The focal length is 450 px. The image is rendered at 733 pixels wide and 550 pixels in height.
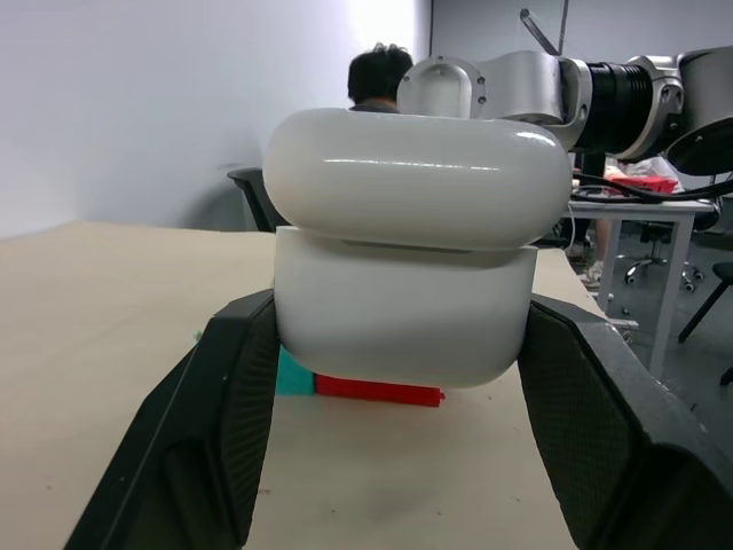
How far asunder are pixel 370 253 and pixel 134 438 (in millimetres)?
48

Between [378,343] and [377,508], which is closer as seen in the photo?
[378,343]

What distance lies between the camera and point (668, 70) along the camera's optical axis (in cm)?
27.8

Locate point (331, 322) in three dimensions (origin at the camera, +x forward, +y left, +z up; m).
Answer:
(0.086, 0.006, -0.009)

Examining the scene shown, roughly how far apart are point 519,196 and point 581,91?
24.6cm

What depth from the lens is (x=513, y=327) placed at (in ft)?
0.28

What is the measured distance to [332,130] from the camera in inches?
3.04

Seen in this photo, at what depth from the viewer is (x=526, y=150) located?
7.4 cm

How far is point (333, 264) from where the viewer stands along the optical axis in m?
0.08

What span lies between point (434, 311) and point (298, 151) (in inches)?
1.47

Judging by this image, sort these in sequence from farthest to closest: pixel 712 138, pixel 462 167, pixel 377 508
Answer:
pixel 712 138, pixel 377 508, pixel 462 167

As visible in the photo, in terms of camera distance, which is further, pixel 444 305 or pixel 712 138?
pixel 712 138

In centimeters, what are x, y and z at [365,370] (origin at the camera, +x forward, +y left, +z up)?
(8.9, -0.1, -1.9)

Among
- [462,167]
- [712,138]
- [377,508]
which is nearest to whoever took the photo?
[462,167]

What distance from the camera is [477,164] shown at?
0.07 m

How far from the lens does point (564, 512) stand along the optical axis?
74mm

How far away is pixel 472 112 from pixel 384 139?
23.8 centimetres

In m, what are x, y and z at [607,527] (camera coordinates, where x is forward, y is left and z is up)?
(0.064, -0.036, -0.037)

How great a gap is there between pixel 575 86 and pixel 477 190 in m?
0.25

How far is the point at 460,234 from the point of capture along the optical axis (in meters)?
0.08

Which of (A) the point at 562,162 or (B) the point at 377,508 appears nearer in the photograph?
(A) the point at 562,162

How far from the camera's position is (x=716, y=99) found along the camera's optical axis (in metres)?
0.27
